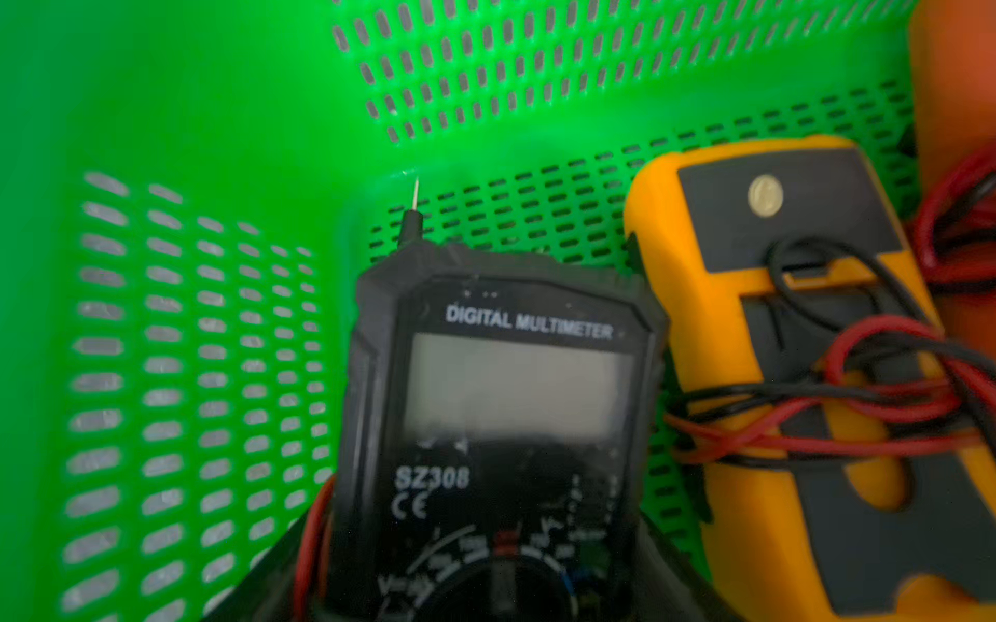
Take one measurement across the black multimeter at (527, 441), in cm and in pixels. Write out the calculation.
Physical size ~ 5.8 cm
Edge pixels: (343, 421), (645, 455)
Size in pixels = sqrt((645 - 343)**2 + (455 - 421)**2) = 304 px
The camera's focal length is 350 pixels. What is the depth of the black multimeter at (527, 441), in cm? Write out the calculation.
Distance from the camera = focal length * physical size / size in pixels = 350 * 5.8 / 304 = 6.7 cm
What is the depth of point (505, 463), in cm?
6.3
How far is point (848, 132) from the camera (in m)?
0.162
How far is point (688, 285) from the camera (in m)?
0.121
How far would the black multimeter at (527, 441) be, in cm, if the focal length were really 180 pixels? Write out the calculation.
Distance from the camera = focal length * physical size / size in pixels = 180 * 5.8 / 304 = 3.4 cm
